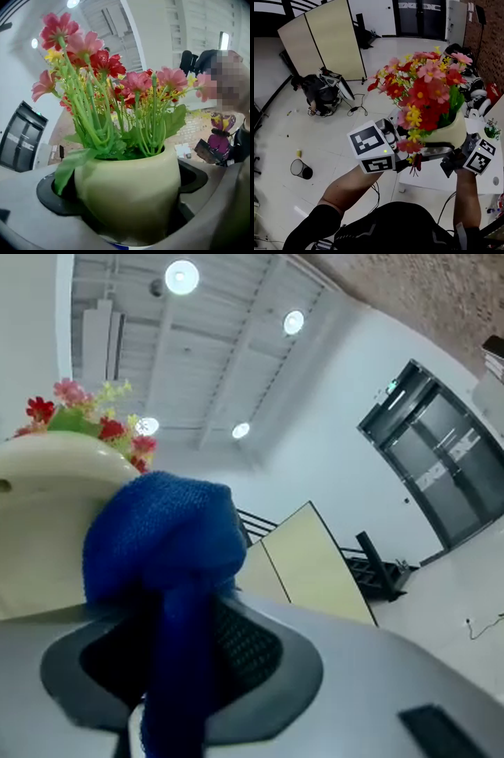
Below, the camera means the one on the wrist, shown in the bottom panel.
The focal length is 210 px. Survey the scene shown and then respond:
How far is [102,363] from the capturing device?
2852 millimetres

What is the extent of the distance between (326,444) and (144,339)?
4814 mm

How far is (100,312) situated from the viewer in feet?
6.796

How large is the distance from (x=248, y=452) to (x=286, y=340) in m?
3.664

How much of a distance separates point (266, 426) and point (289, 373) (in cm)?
171.1

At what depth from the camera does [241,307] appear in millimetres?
3558

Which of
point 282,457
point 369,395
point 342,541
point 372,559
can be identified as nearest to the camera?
point 372,559

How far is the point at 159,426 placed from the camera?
16.910 feet

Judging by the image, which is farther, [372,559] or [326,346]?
[326,346]

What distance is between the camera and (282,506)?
6631 millimetres

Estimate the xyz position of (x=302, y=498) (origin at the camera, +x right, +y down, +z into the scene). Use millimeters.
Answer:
(1400, -200, 5978)

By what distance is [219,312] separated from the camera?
11.296ft

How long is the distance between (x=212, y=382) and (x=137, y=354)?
208.7cm

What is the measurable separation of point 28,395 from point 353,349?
19.230ft

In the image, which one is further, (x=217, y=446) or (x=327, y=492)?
(x=217, y=446)

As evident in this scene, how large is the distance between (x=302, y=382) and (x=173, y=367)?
134.90 inches

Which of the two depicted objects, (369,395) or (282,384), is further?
(282,384)

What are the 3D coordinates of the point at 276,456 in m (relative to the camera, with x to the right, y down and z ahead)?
(0.773, -1.488, 6.485)

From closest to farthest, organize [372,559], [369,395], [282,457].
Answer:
[372,559], [369,395], [282,457]

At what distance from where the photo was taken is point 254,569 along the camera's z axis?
9.597 ft

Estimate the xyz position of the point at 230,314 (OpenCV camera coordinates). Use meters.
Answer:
(-0.186, -4.125, 3.581)

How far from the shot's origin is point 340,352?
4.377 m

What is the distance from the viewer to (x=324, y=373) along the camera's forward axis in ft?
15.765
